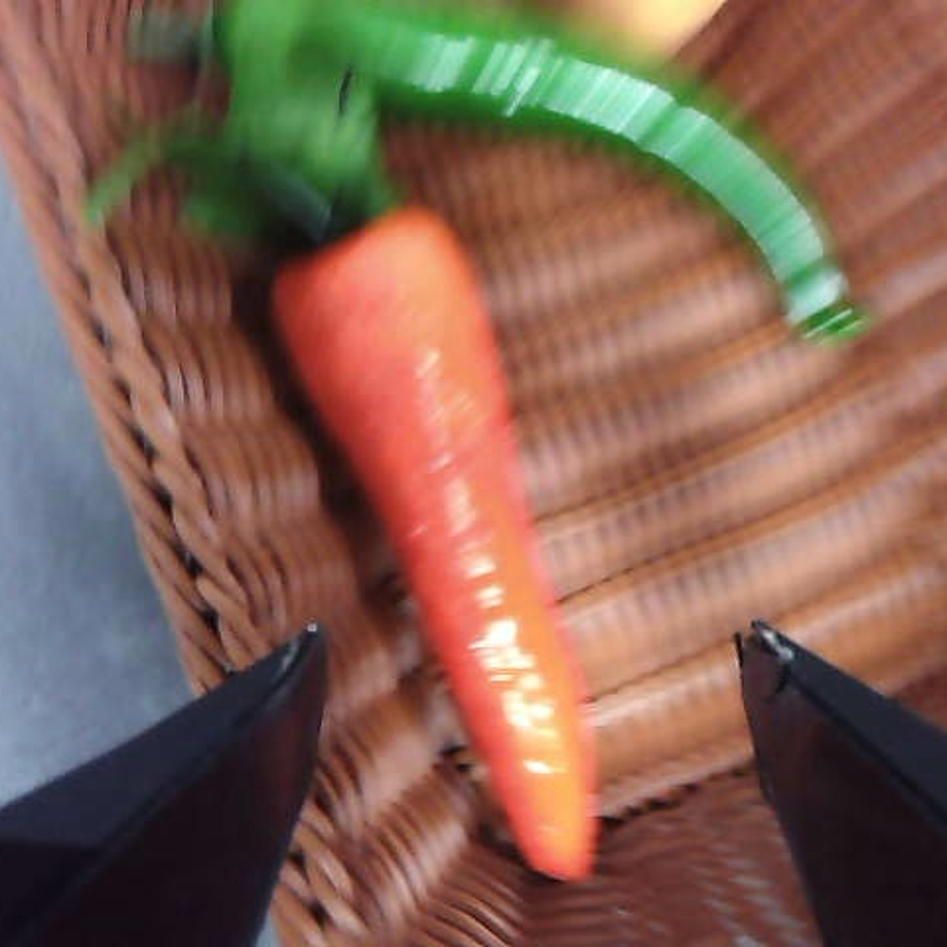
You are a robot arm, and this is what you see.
Q: Give the lateral move that would center the gripper on the carrot located at 446,535. I need it in mm.
A: 20 mm left
Q: What is the depth gap between the gripper fingertips and the carrot located at 446,535, along the approach direction only?
A) 89 mm
B) 63 mm
A: B
Q: How far past the fingertips, in the pointing direction, is the green vegetable located at 681,139?
A) 127 mm
B) 490 mm
C) 250 mm
D) 65 mm
A: A
Q: Which direction and how far sideways to align the fingertips with the green vegetable located at 681,139?
A) 34 mm right
B) 34 mm left
A: A
Q: Looking through the gripper camera, what's the vertical distance between the gripper's aim line and the green vegetable located at 681,139?
A) 71 mm up
B) 71 mm down
A: A
